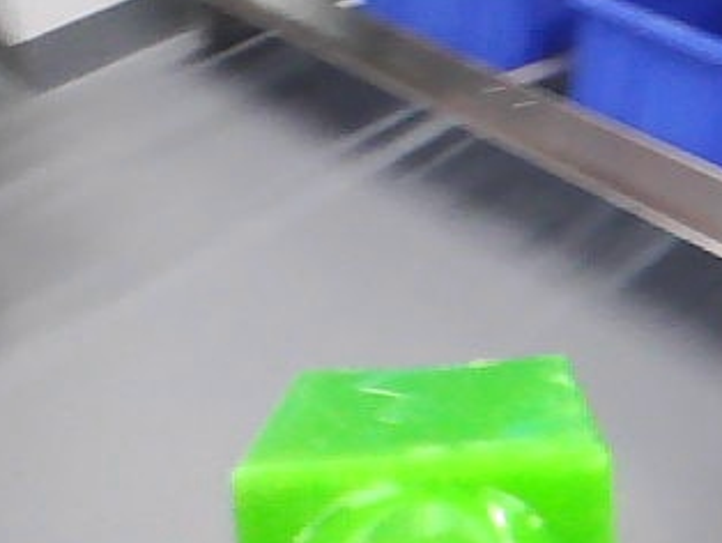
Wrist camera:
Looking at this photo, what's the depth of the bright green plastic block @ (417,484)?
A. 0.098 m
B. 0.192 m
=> A
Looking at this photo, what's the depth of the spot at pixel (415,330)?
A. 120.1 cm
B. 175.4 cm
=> B
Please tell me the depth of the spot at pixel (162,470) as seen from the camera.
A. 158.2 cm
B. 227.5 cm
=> A
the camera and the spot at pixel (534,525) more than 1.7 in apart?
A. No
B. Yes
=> B
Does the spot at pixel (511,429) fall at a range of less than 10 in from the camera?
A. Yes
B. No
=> A
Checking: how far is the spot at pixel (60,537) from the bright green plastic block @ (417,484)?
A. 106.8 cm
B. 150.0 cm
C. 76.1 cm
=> B
